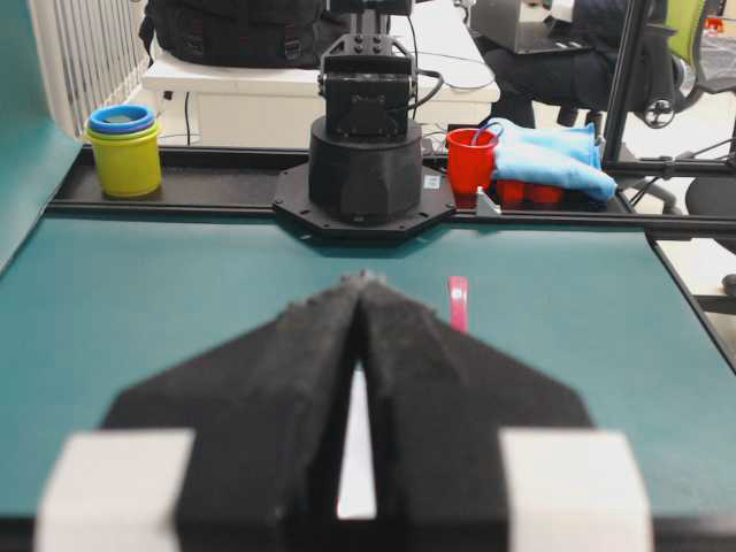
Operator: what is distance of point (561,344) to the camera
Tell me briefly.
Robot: Its depth is about 62.1 cm.
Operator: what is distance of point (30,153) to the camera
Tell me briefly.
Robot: Its depth is about 74.1 cm.
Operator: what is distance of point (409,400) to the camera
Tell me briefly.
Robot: Its depth is about 6.6 cm.
